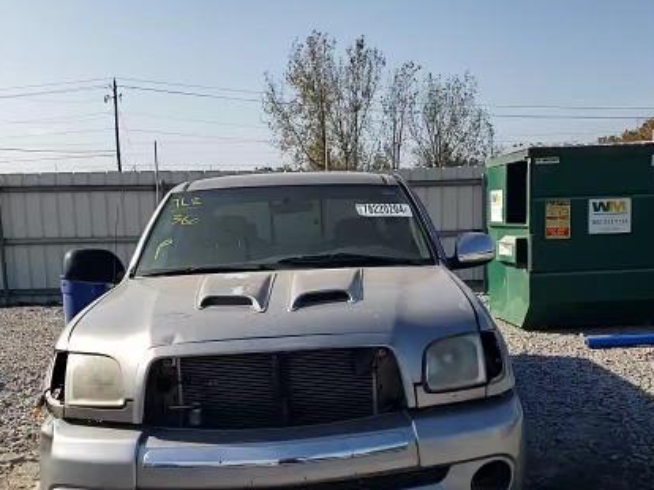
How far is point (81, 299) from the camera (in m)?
5.28
